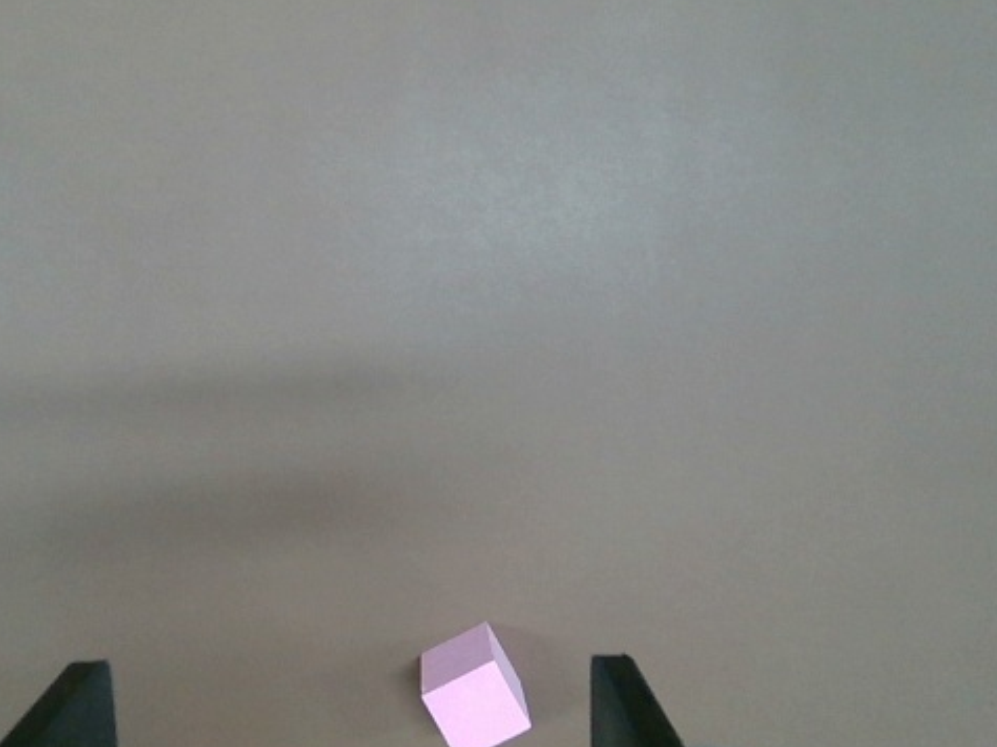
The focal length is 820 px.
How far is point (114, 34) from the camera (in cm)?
58.0
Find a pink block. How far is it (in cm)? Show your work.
Position in the image: (471, 685)
Edge pixels: (447, 643), (498, 744)
Span in the image = sqrt((498 - 447)^2 + (744 - 643)^2) = 113 px
Actual span ≈ 8.0 cm
Depth = focal length * actual span / span in the image = 820 * 8.0 / 113 = 58.1 cm
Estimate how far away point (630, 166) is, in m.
0.591
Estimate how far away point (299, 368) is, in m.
0.612
